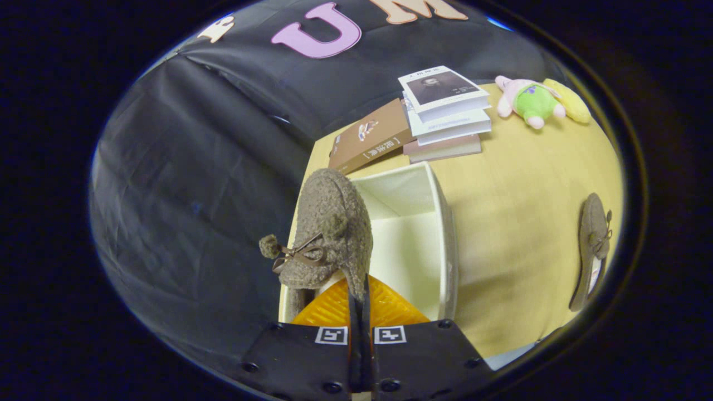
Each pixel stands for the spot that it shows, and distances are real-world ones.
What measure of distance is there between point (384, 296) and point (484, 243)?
241 mm

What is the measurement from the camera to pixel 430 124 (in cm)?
31.6

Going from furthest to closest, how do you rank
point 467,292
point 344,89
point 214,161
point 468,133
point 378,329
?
point 344,89
point 214,161
point 468,133
point 467,292
point 378,329

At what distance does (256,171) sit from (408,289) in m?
0.703

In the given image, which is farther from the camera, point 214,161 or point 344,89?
point 344,89

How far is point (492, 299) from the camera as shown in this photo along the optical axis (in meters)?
0.200

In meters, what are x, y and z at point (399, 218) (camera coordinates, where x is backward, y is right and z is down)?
(-0.333, 0.072, 0.023)

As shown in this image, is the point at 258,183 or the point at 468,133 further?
the point at 258,183

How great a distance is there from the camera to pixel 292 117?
74.3cm

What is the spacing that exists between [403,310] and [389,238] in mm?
244

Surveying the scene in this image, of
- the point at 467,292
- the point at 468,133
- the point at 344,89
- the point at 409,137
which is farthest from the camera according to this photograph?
the point at 344,89

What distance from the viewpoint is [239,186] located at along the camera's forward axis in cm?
57.9

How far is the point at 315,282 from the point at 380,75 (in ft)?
2.636

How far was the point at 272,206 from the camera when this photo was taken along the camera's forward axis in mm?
675

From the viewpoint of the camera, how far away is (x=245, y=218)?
57.5 cm

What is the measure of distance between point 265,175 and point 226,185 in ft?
0.588

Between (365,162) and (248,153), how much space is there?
0.518 m

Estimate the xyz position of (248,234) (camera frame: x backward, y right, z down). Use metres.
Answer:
(-0.571, -0.407, 0.113)

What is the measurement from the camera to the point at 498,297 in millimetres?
195

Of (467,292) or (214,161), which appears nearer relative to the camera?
(467,292)

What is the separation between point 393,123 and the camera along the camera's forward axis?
0.380m

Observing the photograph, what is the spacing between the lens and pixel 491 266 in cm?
22.8

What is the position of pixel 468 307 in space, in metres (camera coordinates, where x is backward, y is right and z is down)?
(-0.218, 0.177, 0.188)
